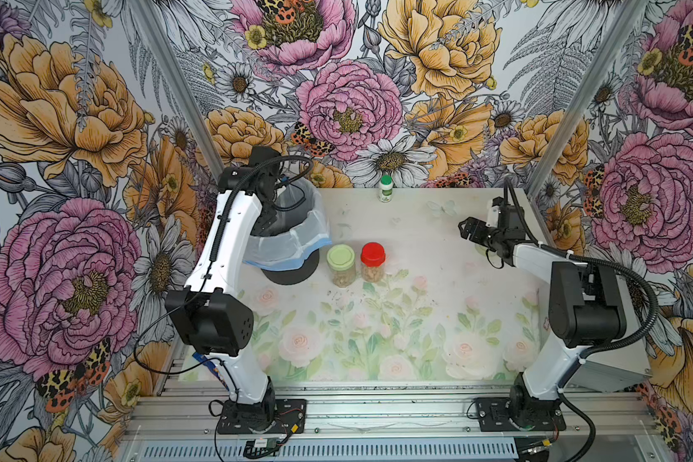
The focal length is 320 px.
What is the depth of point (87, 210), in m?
0.635
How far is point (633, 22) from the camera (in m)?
0.794
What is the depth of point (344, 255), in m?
0.897
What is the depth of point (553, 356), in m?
0.577
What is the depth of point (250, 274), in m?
0.996
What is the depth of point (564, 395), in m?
0.615
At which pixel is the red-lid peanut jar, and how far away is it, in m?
(373, 253), 0.928 m
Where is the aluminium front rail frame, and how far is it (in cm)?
(343, 426), 74.5 cm
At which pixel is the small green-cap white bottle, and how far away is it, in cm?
(386, 182), 113.3 cm
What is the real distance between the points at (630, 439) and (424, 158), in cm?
93.9
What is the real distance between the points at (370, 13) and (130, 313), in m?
0.946
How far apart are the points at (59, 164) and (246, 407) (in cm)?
57.6
